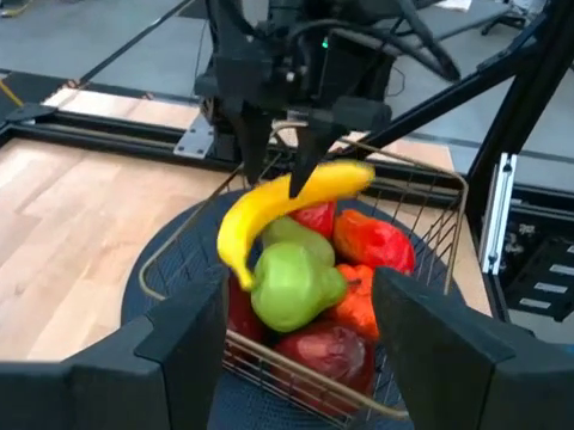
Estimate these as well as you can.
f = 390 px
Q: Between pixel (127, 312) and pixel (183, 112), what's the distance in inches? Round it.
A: Approximately 17 inches.
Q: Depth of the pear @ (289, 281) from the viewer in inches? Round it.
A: I'd say 12 inches.
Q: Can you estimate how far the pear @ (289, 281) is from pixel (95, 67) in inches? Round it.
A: Somewhere around 116 inches.
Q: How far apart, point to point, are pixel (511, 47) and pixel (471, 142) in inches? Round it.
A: Roughly 84 inches in a straight line.
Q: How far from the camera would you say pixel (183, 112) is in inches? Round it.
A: Roughly 28 inches.
